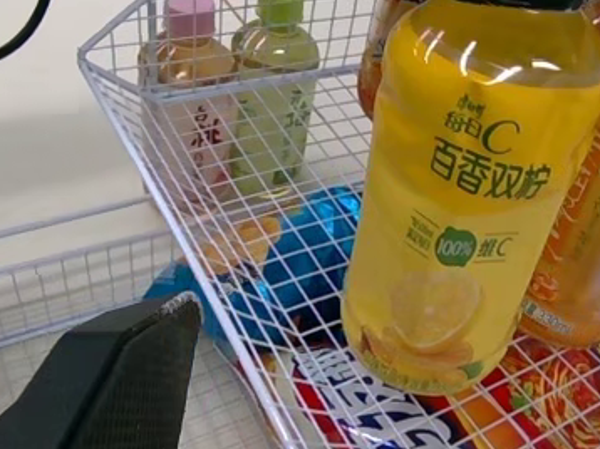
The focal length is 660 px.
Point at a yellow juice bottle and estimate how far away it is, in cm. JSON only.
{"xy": [495, 92], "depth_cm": 15.1}
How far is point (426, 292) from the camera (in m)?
0.204
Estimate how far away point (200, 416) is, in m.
0.388
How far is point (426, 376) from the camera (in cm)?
23.1
